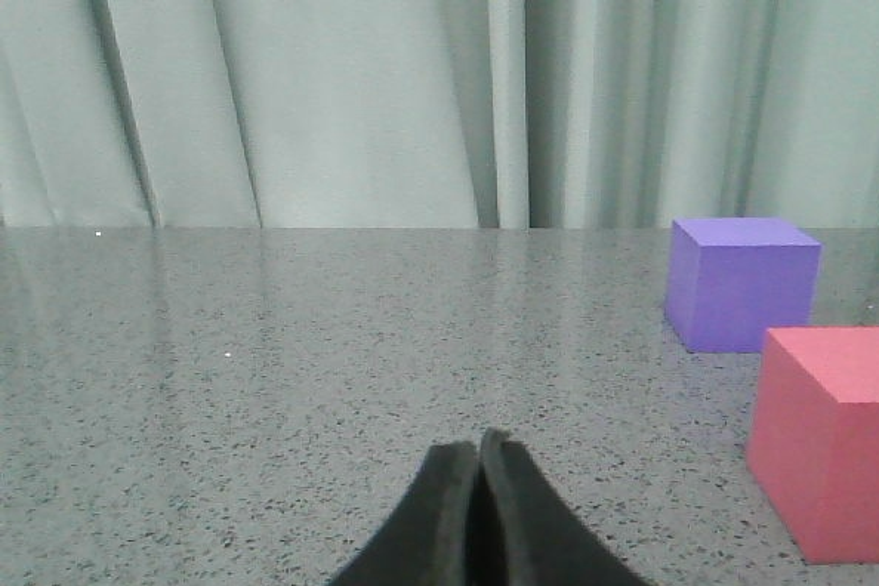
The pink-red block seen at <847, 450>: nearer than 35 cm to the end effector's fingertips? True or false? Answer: True.
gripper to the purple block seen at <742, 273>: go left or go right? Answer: Right.
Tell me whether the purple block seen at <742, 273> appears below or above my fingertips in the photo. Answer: Above.
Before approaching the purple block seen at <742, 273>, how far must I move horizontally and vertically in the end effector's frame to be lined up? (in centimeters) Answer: Right: 14.1 cm, then down: 3.5 cm.
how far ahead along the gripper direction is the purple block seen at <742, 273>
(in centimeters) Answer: 26.2 cm.
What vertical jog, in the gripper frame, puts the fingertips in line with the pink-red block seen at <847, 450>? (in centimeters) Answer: Down: 4.3 cm.
